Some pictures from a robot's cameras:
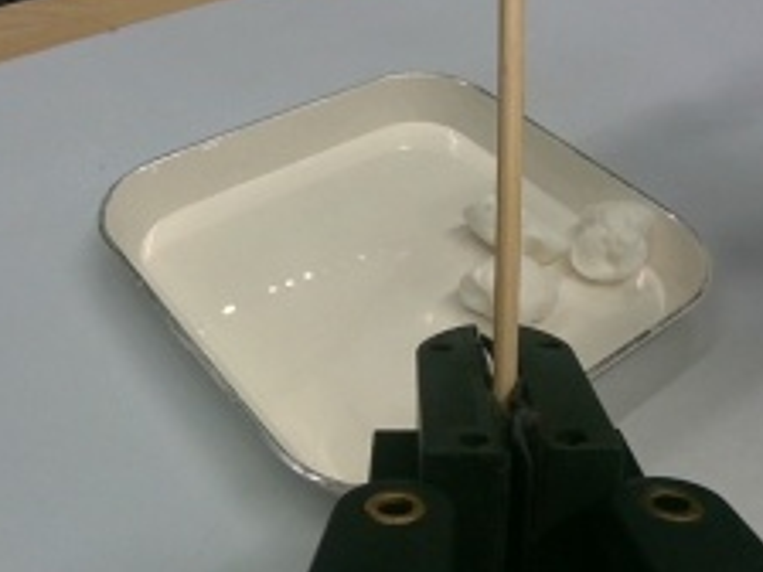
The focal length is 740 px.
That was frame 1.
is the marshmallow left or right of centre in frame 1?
right
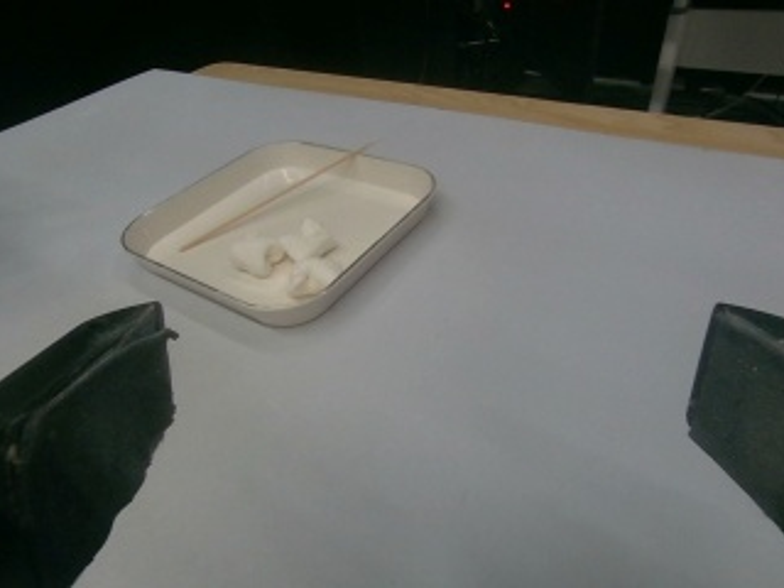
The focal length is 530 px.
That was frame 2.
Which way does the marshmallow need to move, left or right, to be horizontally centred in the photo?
right
